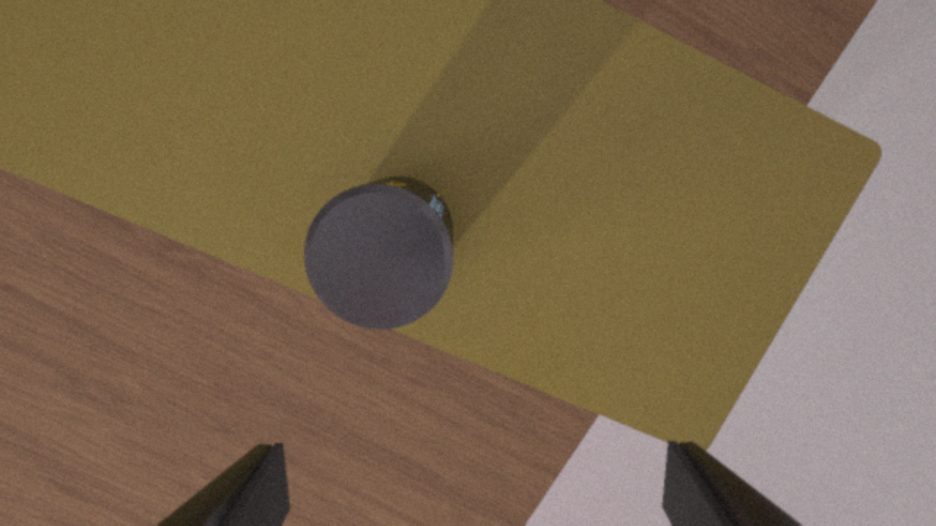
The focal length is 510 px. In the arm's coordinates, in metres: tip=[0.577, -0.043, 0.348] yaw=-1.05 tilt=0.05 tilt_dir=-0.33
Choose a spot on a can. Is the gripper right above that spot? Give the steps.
Can: pixel (380, 253)
Where the gripper would land: (460, 256)
Gap right in the picture ≈ -0.039 m
Gap up in the picture ≈ 0.024 m
Picture right, in the arm's axes = (cos(yaw), sin(yaw)) = (cos(-1.05), sin(-1.05)) = (0.498, -0.867)
Picture up, in the arm's axes = (-sin(yaw), cos(yaw)) = (0.867, 0.498)
Move = gap right · picture right + gap up · picture up = -0.039 · (0.498, -0.867) + 0.024 · (0.867, 0.498) = (0.001, 0.046) m
Target = tip + move = (0.577, -0.043) + (0.001, 0.046) = (0.578, 0.003) m
Length of the move = √(0.001² + 0.046²) = 0.046 m
Lined up (within 0.02 m)? 0.046 ≥ 0.02, so no
